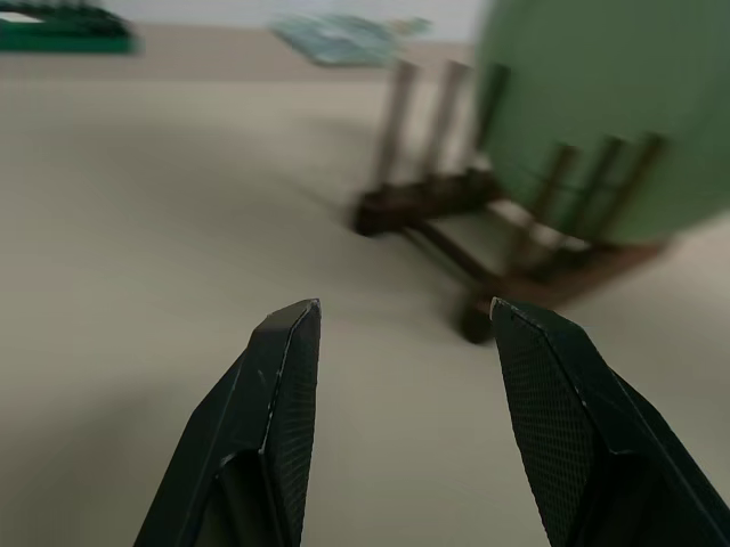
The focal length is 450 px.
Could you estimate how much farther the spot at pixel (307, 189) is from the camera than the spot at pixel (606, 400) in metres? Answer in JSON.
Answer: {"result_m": 0.229}
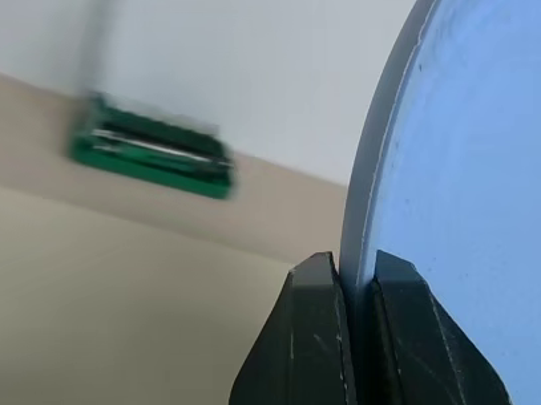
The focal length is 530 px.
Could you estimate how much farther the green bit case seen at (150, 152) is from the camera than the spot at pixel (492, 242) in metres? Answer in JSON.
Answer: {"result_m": 0.378}
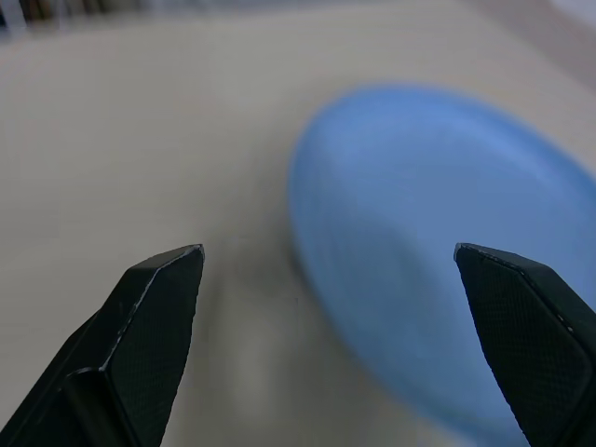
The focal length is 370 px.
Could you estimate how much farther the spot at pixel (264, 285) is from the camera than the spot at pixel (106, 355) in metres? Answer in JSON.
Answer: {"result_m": 0.082}
